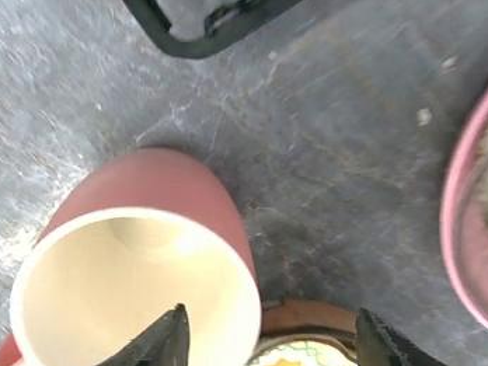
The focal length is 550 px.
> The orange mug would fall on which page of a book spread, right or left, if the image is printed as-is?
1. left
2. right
1
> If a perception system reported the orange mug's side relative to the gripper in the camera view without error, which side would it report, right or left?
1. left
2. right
1
